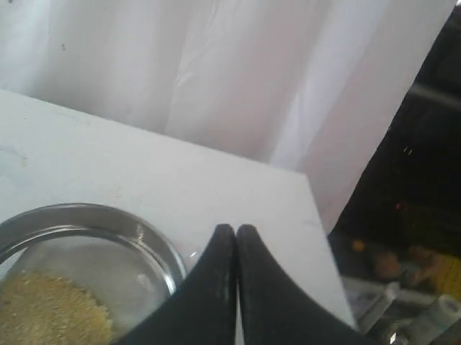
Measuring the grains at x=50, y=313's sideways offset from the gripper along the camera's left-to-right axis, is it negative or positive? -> negative
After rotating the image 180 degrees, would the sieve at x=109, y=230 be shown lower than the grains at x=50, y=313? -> yes
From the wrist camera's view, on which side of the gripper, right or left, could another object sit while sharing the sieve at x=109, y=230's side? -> left
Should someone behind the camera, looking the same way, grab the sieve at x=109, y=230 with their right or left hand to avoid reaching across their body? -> left
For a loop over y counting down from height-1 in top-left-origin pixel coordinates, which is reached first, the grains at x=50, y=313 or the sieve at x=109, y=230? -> the grains
